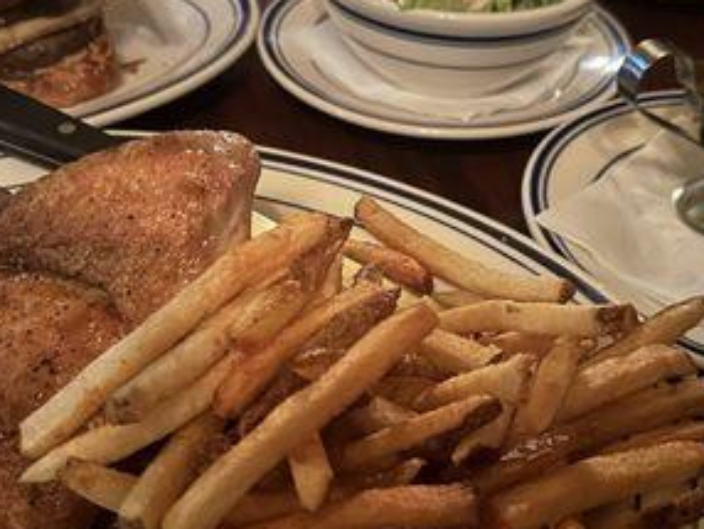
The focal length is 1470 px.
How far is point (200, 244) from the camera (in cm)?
42.2
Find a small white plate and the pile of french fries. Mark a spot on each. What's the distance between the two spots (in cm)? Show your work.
Small white plate: at (412, 124), depth ≈ 58.5 cm
Pile of french fries: at (368, 463), depth ≈ 37.4 cm
Gap in the image plane ≈ 10.6 cm
Depth gap = 58.5 − 37.4 = 21.1 cm
Total distance = √(gap in the image plane² + depth gap²) = √(10.6² + 21.1²) = 23.6 cm
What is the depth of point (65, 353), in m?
0.398
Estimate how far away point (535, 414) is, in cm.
37.8
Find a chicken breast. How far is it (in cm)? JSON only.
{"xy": [3, 311], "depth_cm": 40.5}
